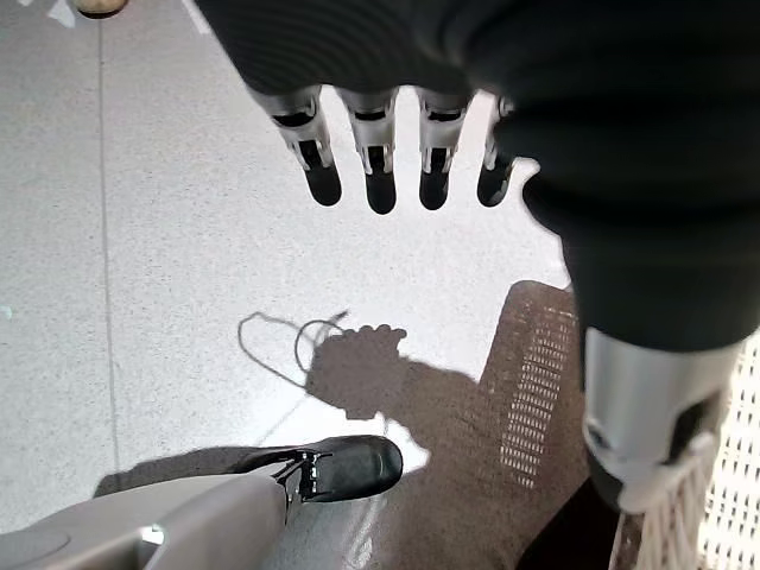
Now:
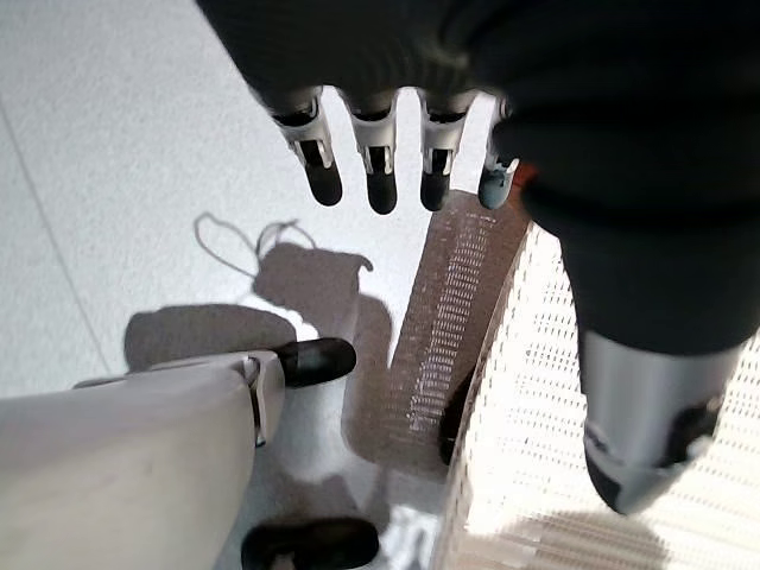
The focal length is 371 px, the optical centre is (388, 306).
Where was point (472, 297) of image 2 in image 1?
[552, 408]
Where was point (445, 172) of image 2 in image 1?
on the gripper
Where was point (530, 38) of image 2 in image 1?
on the gripper
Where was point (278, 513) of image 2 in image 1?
out of view
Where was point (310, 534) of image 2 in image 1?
out of view
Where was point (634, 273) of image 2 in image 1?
on the gripper
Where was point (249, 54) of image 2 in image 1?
on the gripper
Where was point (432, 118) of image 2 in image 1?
on the gripper
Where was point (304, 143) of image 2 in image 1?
on the gripper
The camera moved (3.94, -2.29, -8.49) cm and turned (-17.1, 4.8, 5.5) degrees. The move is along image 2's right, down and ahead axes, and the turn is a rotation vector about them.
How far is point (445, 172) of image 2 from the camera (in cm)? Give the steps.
In image 1: it moves with the camera, so can't triangulate
Depth by eye ≈ 18.0 cm
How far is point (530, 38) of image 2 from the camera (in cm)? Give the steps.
In image 1: it moves with the camera, so can't triangulate
Depth by eye ≈ 5.2 cm
